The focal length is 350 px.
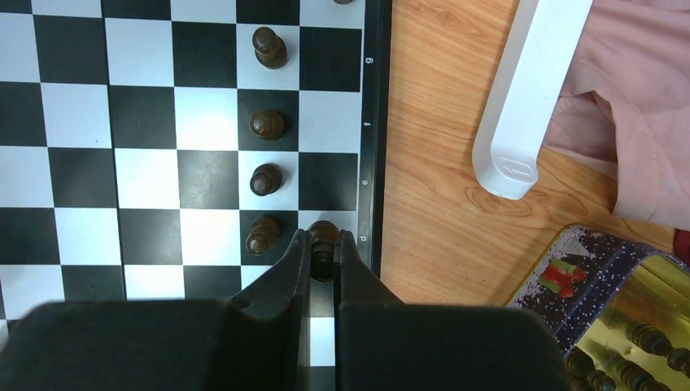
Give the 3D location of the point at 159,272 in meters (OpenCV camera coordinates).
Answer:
(-0.100, 0.043, 0.191)

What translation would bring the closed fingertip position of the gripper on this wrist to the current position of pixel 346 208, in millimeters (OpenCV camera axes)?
(8, -11, 43)

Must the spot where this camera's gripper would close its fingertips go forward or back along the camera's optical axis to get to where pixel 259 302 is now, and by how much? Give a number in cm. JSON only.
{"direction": "back", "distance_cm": 7.5}

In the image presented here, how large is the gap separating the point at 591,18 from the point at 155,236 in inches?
10.48

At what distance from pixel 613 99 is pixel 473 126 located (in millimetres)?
67

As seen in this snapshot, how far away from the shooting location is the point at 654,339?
8.80 inches

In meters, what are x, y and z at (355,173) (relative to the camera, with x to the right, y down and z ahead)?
(0.007, -0.010, 0.189)

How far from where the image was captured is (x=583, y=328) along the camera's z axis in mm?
171

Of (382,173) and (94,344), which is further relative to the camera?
(382,173)

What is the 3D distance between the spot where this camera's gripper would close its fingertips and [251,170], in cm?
6.4

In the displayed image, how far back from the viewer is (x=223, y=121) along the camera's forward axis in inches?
7.09

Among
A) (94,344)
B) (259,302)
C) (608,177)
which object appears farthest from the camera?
(608,177)

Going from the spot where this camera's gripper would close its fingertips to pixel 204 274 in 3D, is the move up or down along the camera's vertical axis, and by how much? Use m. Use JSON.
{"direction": "down", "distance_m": 0.025}

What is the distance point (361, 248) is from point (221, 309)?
166 millimetres

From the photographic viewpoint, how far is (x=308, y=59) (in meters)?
0.178

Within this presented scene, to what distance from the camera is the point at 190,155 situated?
7.16 inches

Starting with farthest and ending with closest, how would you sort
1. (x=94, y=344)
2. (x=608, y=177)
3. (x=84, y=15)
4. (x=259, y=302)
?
(x=608, y=177) → (x=84, y=15) → (x=259, y=302) → (x=94, y=344)

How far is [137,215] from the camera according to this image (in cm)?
18.5

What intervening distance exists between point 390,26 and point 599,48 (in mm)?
117

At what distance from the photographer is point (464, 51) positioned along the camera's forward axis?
198mm

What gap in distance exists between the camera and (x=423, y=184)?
21.0 cm

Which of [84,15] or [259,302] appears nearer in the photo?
[259,302]

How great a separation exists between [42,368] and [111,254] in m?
0.187

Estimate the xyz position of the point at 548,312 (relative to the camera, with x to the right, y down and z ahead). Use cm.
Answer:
(11.5, 6.6, 19.4)

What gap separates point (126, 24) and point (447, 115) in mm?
175

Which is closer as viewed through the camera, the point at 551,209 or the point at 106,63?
the point at 106,63

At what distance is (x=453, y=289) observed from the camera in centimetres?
22.3
